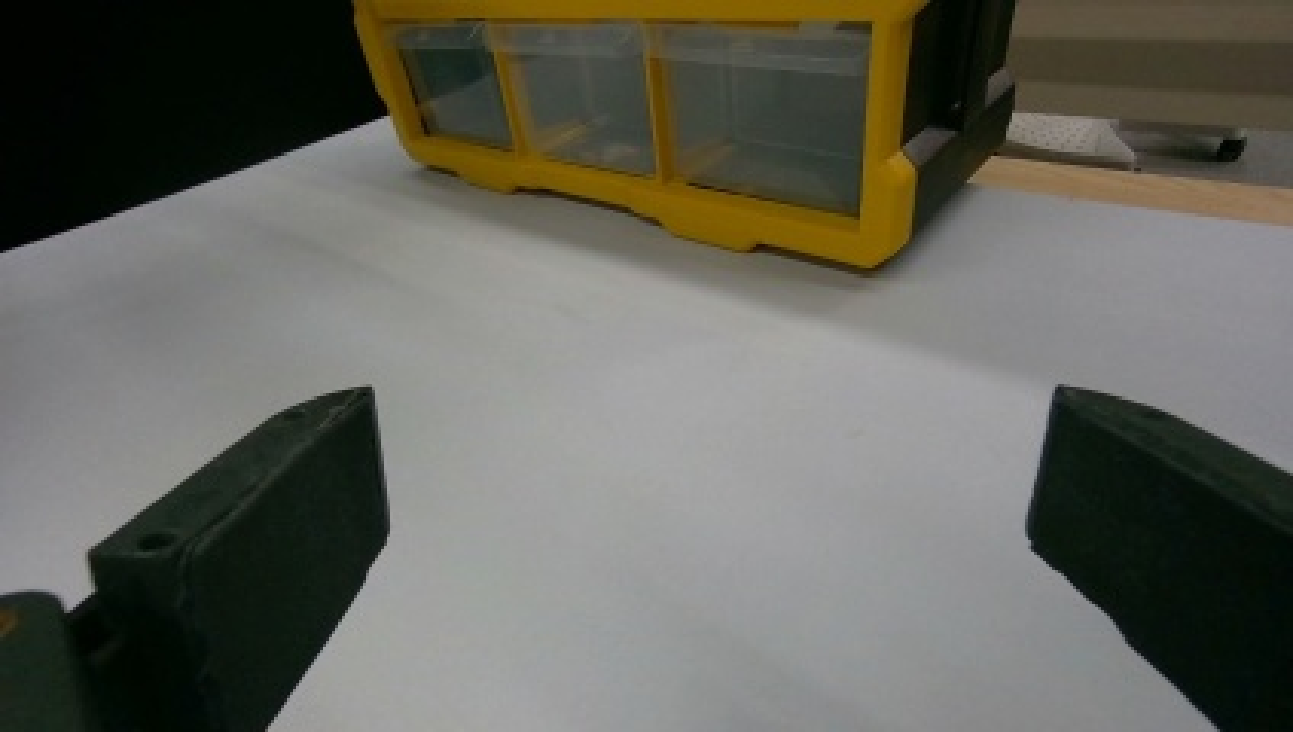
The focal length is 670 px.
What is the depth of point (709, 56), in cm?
29.5
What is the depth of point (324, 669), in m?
0.18
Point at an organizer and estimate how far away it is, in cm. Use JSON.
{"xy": [782, 129], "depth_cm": 30.4}
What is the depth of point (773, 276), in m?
0.32
